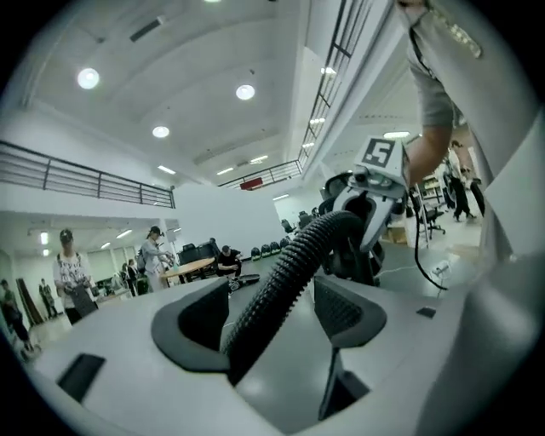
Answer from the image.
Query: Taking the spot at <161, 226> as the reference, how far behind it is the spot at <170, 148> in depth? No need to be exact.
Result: 1.0 metres
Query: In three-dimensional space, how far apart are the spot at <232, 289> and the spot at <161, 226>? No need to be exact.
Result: 3.7 metres
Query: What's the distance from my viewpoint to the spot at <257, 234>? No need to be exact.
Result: 4.6 metres
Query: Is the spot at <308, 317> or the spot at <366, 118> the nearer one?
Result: The spot at <308, 317>
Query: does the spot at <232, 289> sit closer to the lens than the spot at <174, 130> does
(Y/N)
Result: Y
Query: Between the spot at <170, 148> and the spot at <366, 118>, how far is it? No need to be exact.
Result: 7.5 metres
